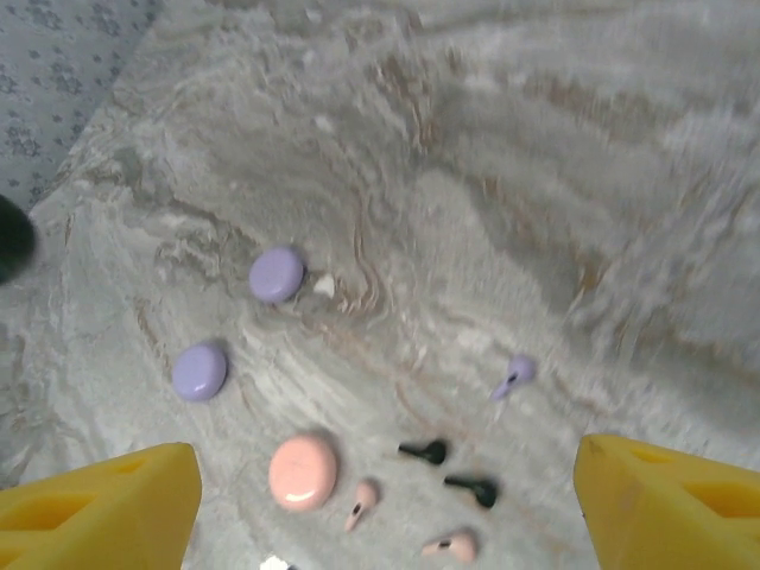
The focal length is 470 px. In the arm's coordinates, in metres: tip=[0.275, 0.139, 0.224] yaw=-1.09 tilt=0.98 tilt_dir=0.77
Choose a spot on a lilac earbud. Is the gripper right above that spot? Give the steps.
Lilac earbud: pixel (513, 374)
Where the gripper would land: (530, 498)
Gap right in the image ≈ 0.003 m
Gap up in the image ≈ 0.069 m
Image right, in the arm's axes = (cos(yaw), sin(yaw)) = (cos(-1.09), sin(-1.09)) = (0.462, -0.887)
Image up, in the arm's axes = (-sin(yaw), cos(yaw)) = (0.887, 0.462)
Move = gap right * image right + gap up * image up = 0.003 * (0.462, -0.887) + 0.069 * (0.887, 0.462) = (0.063, 0.029) m
Goal = tip + move = (0.275, 0.139) + (0.063, 0.029) = (0.338, 0.168) m
Distance to move = sqrt(0.063^2 + 0.029^2) = 0.069 m
Lined up (within 0.02 m)? 0.069 >= 0.02, so no
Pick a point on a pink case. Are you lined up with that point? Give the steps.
Pink case: pixel (302, 470)
Where the gripper would land: (530, 498)
Gap right in the image ≈ -0.142 m
Gap up in the image ≈ 0.022 m
Image right, in the arm's axes = (cos(yaw), sin(yaw)) = (cos(-1.09), sin(-1.09)) = (0.462, -0.887)
Image up, in the arm's axes = (-sin(yaw), cos(yaw)) = (0.887, 0.462)
Move = gap right * image right + gap up * image up = -0.142 * (0.462, -0.887) + 0.022 * (0.887, 0.462) = (-0.046, 0.136) m
Goal = tip + move = (0.275, 0.139) + (-0.046, 0.136) = (0.229, 0.275) m
Distance to move = sqrt((-0.046)^2 + 0.136^2) = 0.144 m
Lined up (within 0.02 m)? 0.144 >= 0.02, so no
